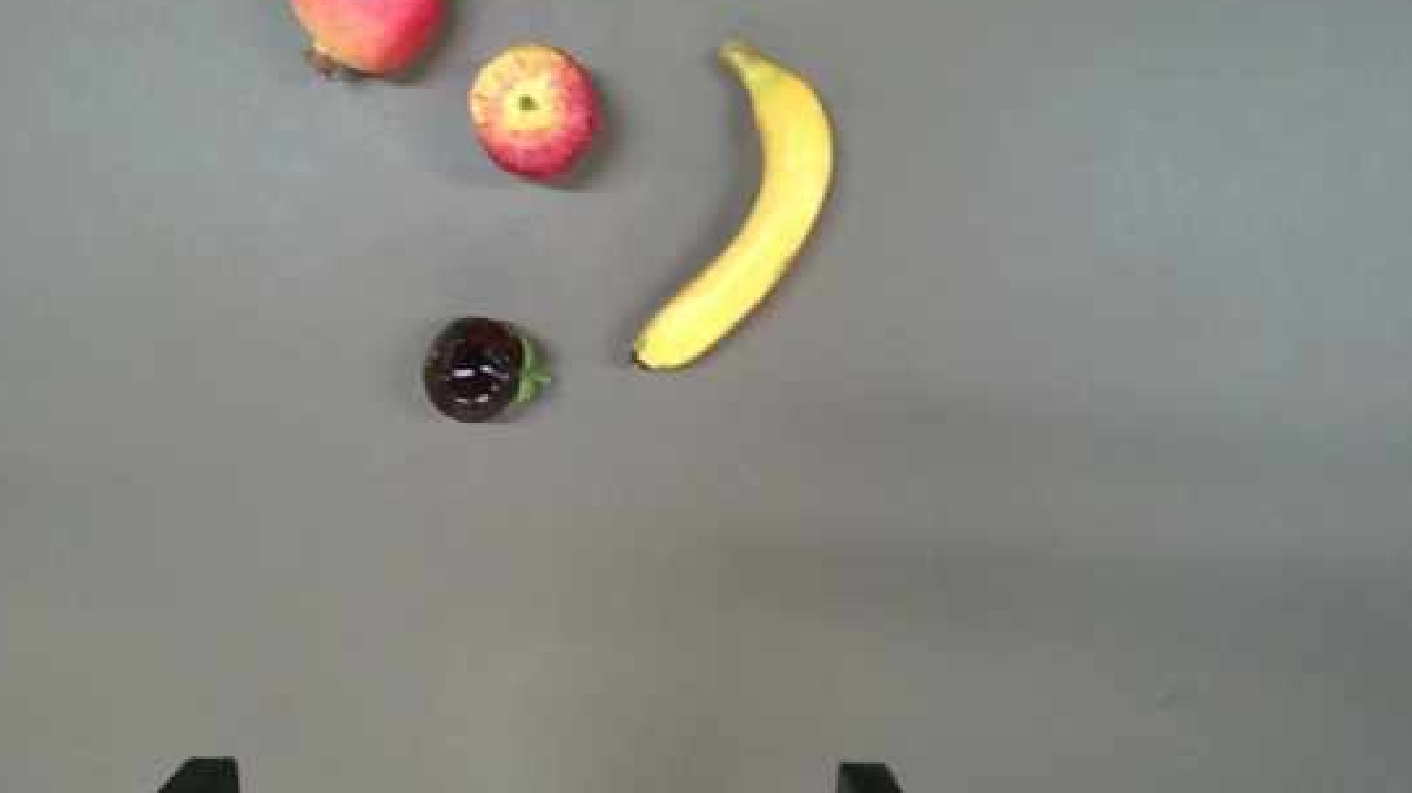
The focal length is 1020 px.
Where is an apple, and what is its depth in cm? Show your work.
Position in the image: (533, 110)
Endpoints: (486, 63), (580, 157)
Apparent size = sqrt((580 - 486)^2 + (157 - 63)^2) = 133 px
True size ≈ 6.9 cm
Distance = focal length * true size / apparent size = 1020 * 6.9 / 133 = 52.9 cm
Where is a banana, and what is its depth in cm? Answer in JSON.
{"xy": [755, 217], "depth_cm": 56.6}
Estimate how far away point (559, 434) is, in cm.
63.3
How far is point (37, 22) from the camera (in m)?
0.601
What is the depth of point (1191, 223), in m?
0.587
